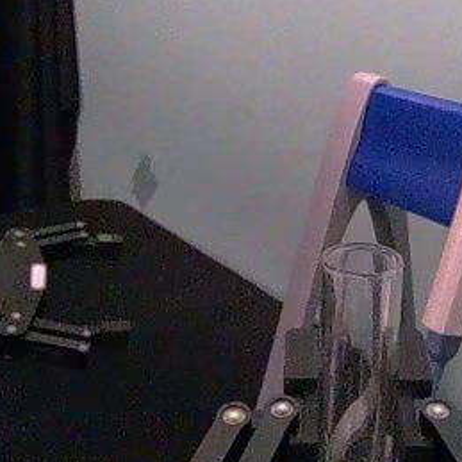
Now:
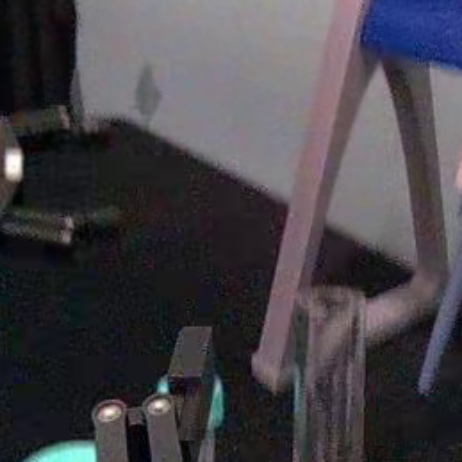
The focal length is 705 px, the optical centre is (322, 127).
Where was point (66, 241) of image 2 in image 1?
[84, 349]
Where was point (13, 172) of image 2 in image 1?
[38, 285]
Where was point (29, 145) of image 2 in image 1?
[49, 255]
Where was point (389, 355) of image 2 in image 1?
hidden
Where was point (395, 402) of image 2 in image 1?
out of view
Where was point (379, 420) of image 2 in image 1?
out of view
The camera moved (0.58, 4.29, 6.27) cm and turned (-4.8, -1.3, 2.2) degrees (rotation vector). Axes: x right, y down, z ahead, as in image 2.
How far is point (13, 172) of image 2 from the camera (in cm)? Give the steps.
Same point in image 1: (38, 285)
Lens distortion: small
Corrected for the turn = (38, 285) rotated by (4.8, 1.3, -2.2) degrees = (66, 233)
Parallax in y = 233 - 172 = 61 px
Pixels from centre = 233 - 127 = 106 px
Depth = (focal length * move down - pixels from centre * move ahead) / parallax = (705 * 4.29 - 106 * 6.27) / 61 = (3024.45 - 664.62) / 61 = 2359.83 / 61 = 38.7 cm
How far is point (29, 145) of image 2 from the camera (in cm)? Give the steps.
Same point in image 1: (49, 255)
Lens distortion: small
Corrected for the turn = (49, 255) rotated by (4.8, 1.3, -2.2) degrees = (74, 204)
Parallax in y = 204 - 145 = 59 px
Pixels from centre = 204 - 127 = 77 px
Depth = (focal length * move down - pixels from centre * move ahead) / parallax = (705 * 4.29 - 77 * 6.27) / 59 = (3024.45 - 482.79) / 59 = 2541.66 / 59 = 43.1 cm
